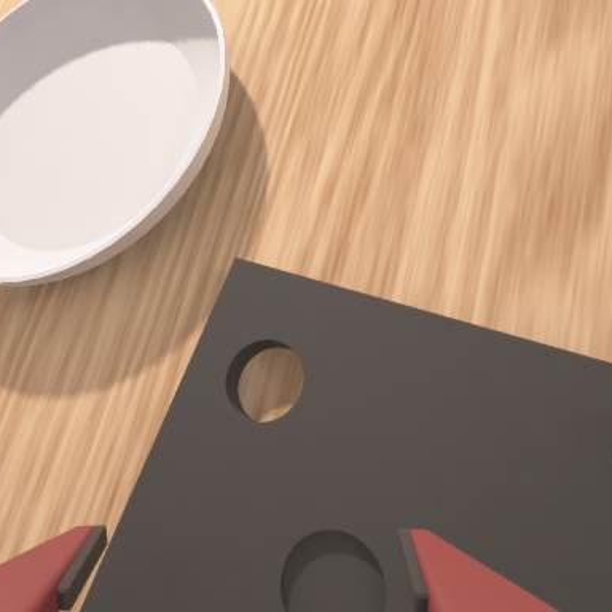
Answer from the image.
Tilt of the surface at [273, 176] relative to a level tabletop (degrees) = 0
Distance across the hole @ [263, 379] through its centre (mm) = 27
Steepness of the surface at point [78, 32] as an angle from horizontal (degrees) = 22
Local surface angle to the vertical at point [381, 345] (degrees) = 90
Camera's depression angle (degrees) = 65
